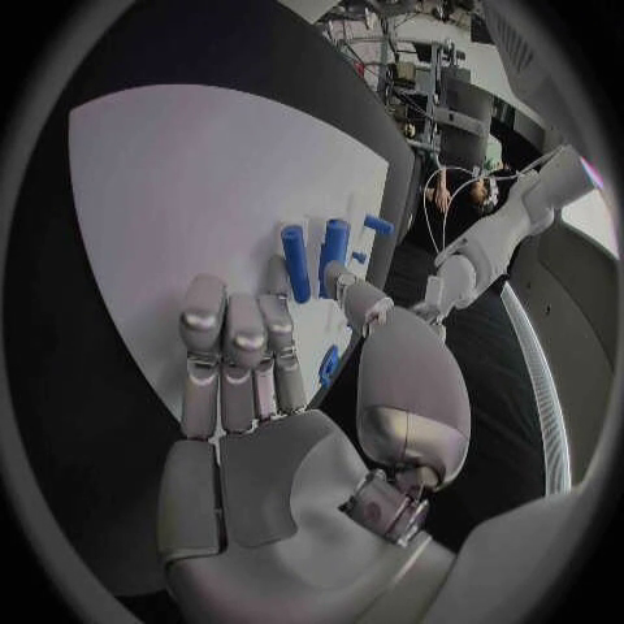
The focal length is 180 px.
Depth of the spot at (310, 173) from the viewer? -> Seen from the camera, the spot at (310, 173) lies at a depth of 126 mm.
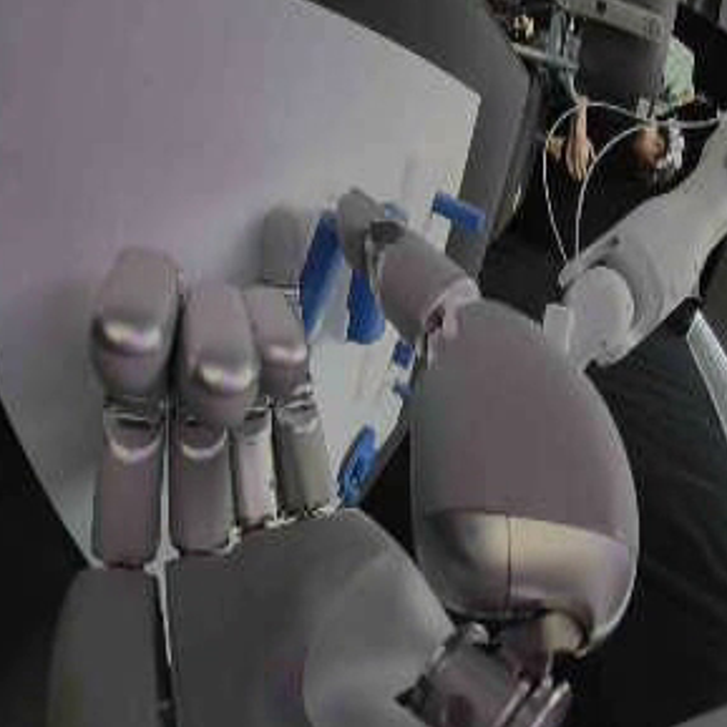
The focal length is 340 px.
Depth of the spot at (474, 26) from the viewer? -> Seen from the camera, the spot at (474, 26) lies at a depth of 223 mm.
